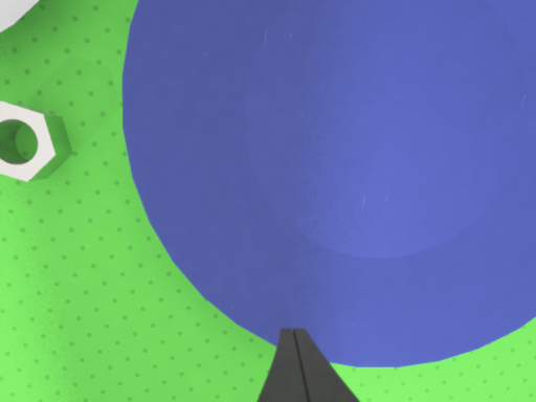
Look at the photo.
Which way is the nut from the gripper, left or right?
Pretty sure it's left.
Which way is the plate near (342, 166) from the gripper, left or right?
Pretty sure it's right.
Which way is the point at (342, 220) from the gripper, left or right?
Pretty sure it's right.
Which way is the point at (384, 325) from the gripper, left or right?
Pretty sure it's right.
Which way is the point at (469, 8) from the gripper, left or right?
Pretty sure it's right.
